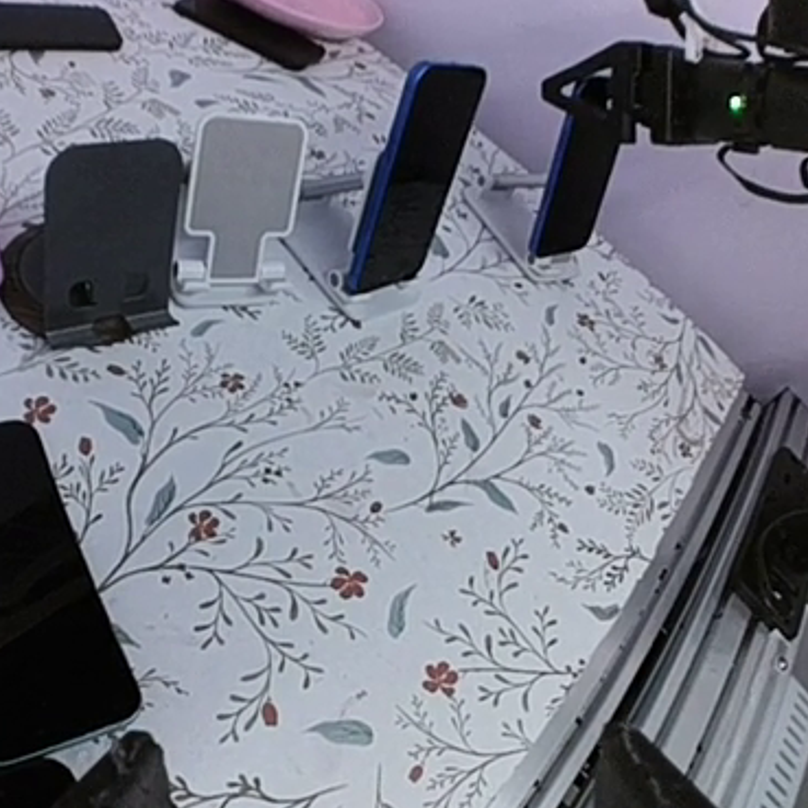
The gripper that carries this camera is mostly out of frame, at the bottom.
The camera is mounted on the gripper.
Query: Could you work out how far sideways the hand has to go to line up with the blue-edged phone seen at <414, 171>?
Result: right by 18 millimetres
Query: How far should you strafe to line up with the white phone stand seen at <248, 160>?
Result: left by 72 millimetres
Query: After a 100 millimetres push forward along its pointing axis, is the end effector still shy of the blue-edged phone seen at <414, 171>? Yes or no?
Result: yes
Query: what's the forward distance to the white phone stand seen at <248, 160> from the fingertips along the approach axis
Result: roughly 334 millimetres
Query: Should the arm shift up or down, in the image from its camera, to be aimed at the blue-edged phone seen at <414, 171>?
Result: up
